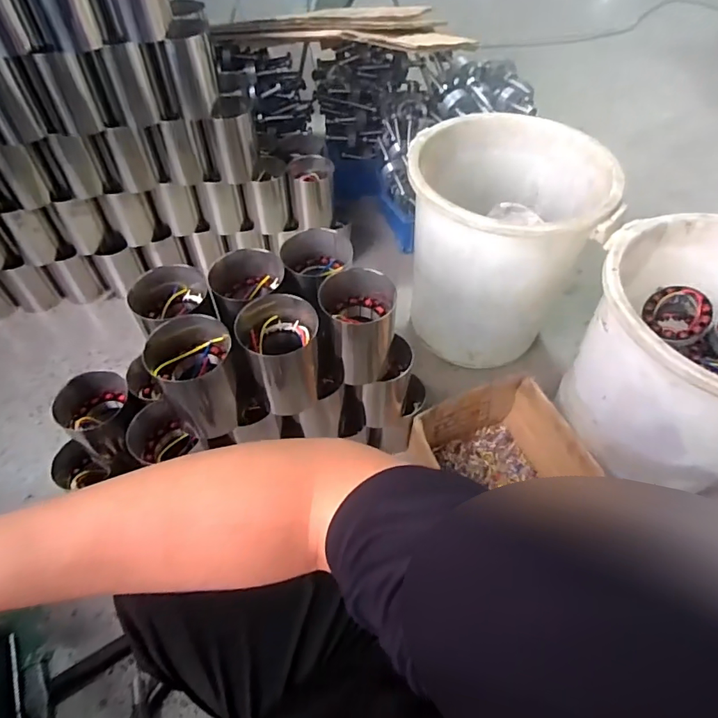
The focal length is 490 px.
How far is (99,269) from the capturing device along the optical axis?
131.9cm

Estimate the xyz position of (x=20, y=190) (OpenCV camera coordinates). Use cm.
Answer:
(-76.6, -38.2, 112.1)

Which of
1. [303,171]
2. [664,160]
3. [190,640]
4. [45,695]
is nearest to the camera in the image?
[190,640]

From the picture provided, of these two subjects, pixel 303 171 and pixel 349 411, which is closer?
pixel 349 411

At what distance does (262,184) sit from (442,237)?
0.54 meters

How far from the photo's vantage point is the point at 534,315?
3.751 ft

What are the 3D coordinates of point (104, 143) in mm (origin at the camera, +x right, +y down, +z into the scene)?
(-557, -473, 1083)

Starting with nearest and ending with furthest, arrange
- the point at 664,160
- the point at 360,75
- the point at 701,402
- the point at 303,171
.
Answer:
1. the point at 701,402
2. the point at 303,171
3. the point at 360,75
4. the point at 664,160

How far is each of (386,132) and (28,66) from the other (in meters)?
0.82

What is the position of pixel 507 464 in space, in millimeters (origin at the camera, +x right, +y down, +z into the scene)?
(324, 232, 1083)

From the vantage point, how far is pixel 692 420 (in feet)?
2.42

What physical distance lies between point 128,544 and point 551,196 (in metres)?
1.11

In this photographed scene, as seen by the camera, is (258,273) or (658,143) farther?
(658,143)

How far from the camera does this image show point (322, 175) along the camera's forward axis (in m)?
1.28

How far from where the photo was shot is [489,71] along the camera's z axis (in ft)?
4.16

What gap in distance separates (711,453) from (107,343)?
1.34m

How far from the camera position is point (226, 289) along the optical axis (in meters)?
0.85

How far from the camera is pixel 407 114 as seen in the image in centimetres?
126.5

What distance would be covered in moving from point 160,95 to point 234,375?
685 mm

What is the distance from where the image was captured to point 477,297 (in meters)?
1.00

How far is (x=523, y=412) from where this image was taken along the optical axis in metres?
1.06

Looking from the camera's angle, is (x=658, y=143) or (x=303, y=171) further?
(x=658, y=143)

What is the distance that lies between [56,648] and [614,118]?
7.578 feet
